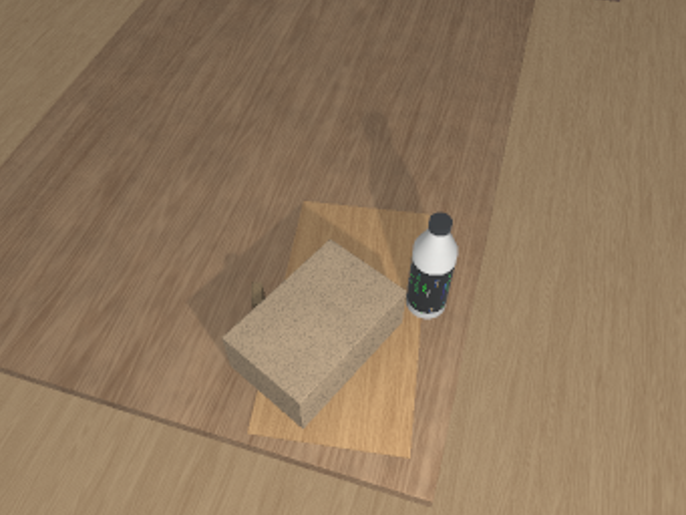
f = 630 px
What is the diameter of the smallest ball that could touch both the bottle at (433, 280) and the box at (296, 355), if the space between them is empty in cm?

2.2

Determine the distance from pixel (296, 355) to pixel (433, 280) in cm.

21.0

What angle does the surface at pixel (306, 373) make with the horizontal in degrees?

0

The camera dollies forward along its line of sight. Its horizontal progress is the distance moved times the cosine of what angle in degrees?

54

